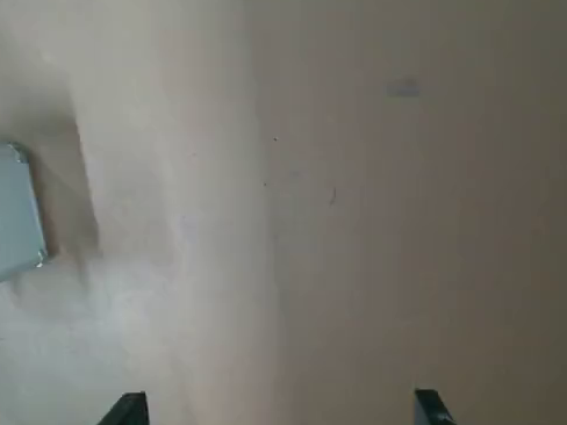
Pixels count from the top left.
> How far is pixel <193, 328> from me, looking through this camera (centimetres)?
About 61.8 centimetres
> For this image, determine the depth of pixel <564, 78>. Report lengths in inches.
About 19.1 inches
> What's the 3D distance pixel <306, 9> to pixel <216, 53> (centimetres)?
About 11.5 centimetres
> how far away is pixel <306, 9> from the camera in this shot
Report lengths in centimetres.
About 51.6 centimetres
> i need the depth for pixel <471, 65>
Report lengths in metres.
About 0.498 metres
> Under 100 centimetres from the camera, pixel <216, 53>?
Yes
